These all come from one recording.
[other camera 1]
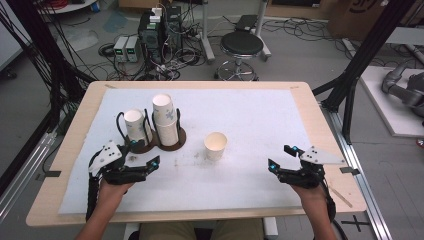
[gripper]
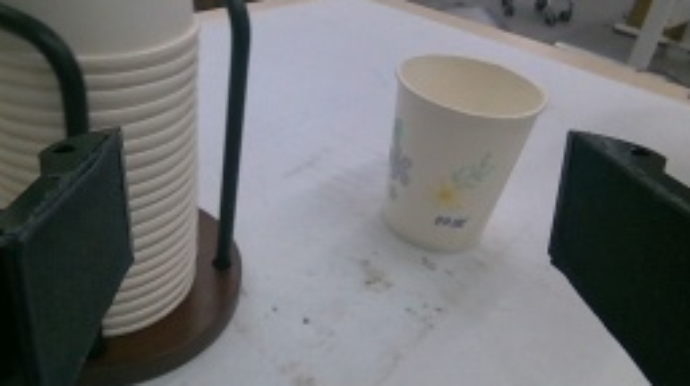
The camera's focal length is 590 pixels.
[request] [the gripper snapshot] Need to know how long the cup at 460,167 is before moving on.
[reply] 9.8cm
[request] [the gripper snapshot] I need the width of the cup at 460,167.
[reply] 5.8cm
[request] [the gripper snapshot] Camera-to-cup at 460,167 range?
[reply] 25.8cm
